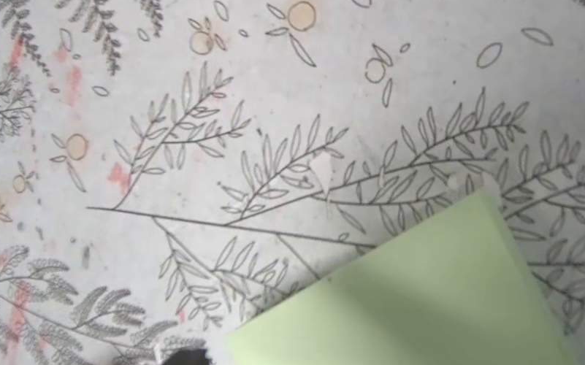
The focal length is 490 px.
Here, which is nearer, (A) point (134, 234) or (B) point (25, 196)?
(A) point (134, 234)

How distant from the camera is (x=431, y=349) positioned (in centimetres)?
11.7

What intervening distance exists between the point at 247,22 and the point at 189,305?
79 mm

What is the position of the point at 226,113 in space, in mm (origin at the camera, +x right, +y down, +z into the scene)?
(-17, -19, 151)

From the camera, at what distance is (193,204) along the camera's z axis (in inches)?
6.26

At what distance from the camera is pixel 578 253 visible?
4.10 inches

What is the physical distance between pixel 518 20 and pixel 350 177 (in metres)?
0.057

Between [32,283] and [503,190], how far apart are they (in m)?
0.158

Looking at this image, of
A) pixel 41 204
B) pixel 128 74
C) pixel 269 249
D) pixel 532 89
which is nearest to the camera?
pixel 532 89

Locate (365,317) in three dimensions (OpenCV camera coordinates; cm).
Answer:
(1.9, 3.0, 12.5)

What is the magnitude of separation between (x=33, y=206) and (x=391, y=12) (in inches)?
5.39

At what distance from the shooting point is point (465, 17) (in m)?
0.112

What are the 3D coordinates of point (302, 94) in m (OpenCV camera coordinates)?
(0.004, -0.023, 0.138)

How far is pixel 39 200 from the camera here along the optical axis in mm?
191

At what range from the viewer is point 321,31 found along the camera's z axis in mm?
133

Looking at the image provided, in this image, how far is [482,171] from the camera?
11.4cm

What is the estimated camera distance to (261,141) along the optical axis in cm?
14.6

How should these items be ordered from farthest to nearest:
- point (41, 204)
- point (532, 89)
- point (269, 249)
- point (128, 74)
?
point (41, 204) → point (128, 74) → point (269, 249) → point (532, 89)

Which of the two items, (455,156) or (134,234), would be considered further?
(134,234)

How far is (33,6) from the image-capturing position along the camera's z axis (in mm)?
188

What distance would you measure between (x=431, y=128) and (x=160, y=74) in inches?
3.44

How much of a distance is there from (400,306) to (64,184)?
0.394 ft

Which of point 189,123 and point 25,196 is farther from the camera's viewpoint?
point 25,196
